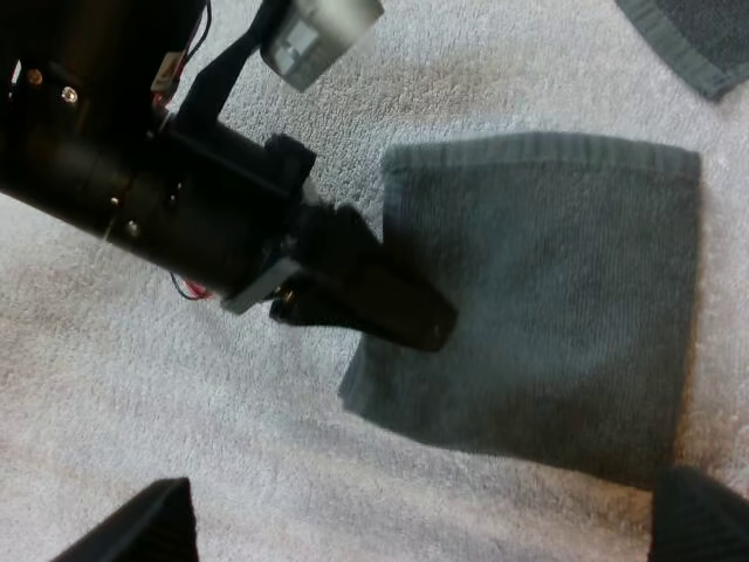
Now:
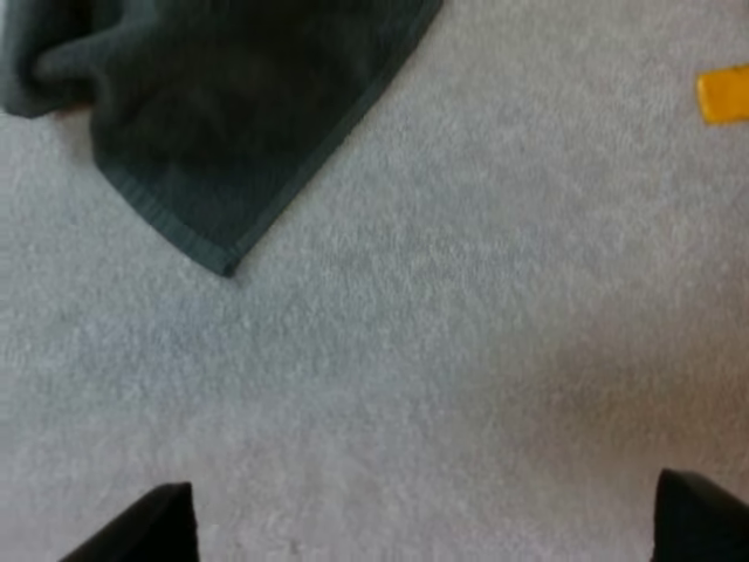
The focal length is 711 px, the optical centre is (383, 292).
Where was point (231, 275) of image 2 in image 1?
[718, 101]
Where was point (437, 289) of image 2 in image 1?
out of view
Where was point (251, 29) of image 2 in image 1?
out of view
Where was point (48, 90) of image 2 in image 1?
out of view
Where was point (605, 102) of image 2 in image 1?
out of view
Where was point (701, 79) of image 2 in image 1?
out of view
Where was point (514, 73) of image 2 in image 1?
out of view
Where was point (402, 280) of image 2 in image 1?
out of view
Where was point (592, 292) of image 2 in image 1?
out of view
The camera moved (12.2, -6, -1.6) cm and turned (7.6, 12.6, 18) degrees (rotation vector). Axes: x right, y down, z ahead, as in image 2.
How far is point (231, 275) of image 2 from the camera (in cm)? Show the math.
In image 1: (718, 101)
Lens distortion: small
With the camera's turn undone = (718, 101) rotated by (-7.6, -12.6, -18) degrees = (485, 146)
Shift in x = 485 - 231 = 254 px
Pixels from centre = 485 - 383 = 102 px
Depth = (focal length · move right - pixels from centre · move ahead) / shift = (711 · 12.2 - 102 · (-1.6)) / 254 = (8674.2 - (-163.2)) / 254 = 8837.4 / 254 = 34.8 cm
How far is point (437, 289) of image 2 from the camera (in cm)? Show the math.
In image 1: out of view, so can't triangulate
Depth by eye ≈ 34.0 cm
